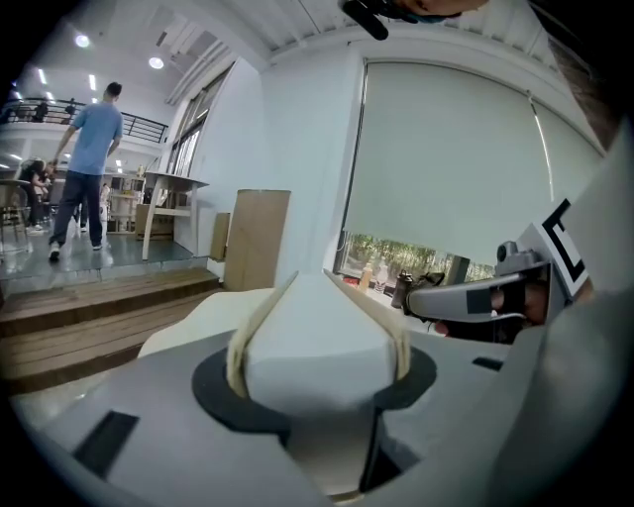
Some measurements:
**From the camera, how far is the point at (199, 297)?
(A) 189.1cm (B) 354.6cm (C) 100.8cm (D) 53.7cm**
C

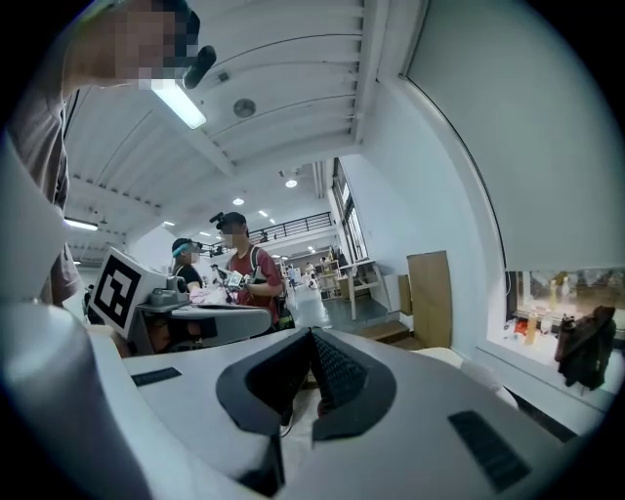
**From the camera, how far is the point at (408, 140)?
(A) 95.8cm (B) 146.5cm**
A

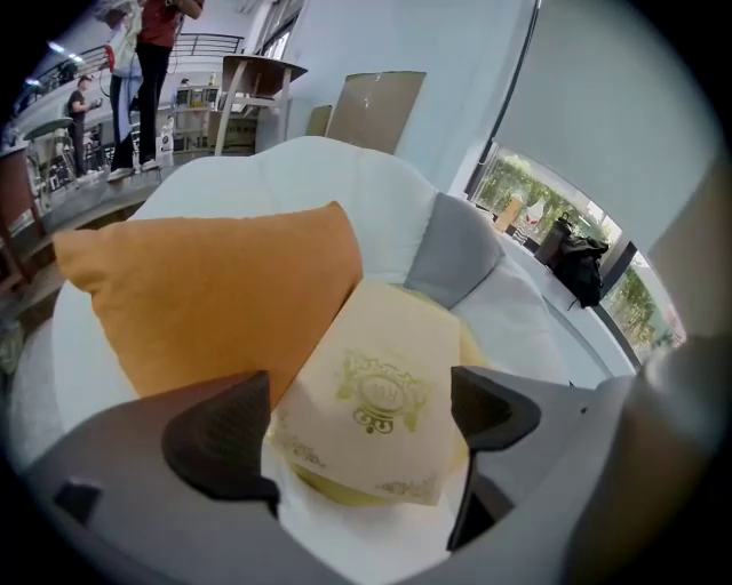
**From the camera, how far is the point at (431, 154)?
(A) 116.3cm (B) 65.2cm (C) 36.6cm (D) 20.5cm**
B

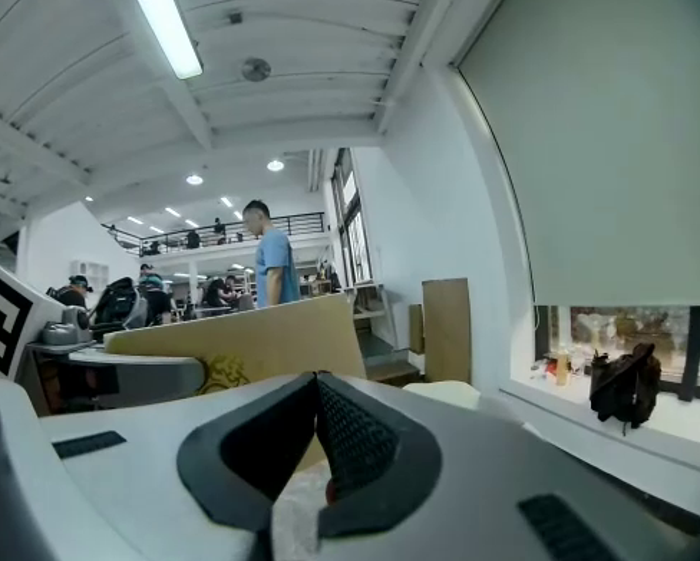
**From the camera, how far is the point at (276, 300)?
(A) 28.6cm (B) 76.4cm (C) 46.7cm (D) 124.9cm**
D

